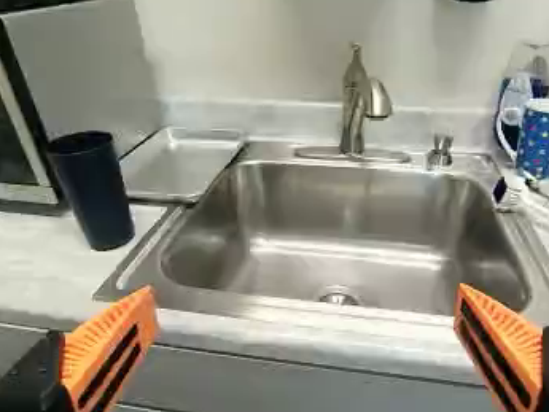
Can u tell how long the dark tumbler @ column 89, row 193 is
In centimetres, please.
17.1cm.
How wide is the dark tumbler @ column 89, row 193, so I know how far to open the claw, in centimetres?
7.7cm.
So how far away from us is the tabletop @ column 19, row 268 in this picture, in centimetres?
54.0cm.
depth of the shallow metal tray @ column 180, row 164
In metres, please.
0.782m.
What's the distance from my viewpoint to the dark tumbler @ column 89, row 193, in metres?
0.507m.
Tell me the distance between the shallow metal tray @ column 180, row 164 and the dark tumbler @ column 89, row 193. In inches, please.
11.3in.
